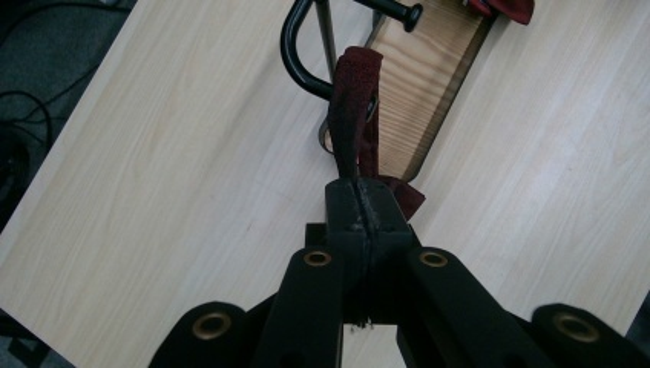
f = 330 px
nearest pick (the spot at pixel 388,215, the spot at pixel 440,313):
spot at pixel 440,313
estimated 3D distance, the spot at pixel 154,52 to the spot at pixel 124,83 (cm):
4.8
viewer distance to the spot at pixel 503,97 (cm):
31.9
